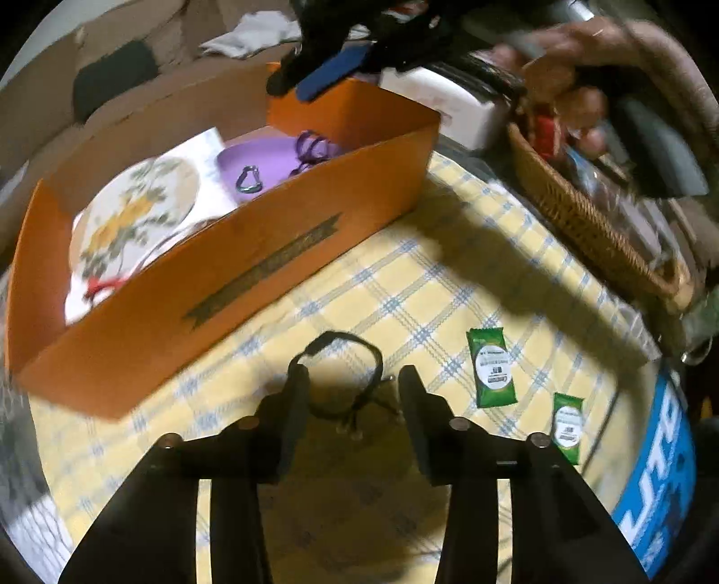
[INFO] the surface at (526,340) compared to the surface at (183,340), nearer: The surface at (183,340).
[INFO] the surface at (354,122) z distance from camera: 21.9 cm.
[INFO] the surface at (296,171)-the surface at (356,423) closer to camera: The surface at (356,423).
[INFO] the surface at (392,511) camera distance: 12.0 cm.
[INFO] depth to the surface at (260,416): 8.2 cm.
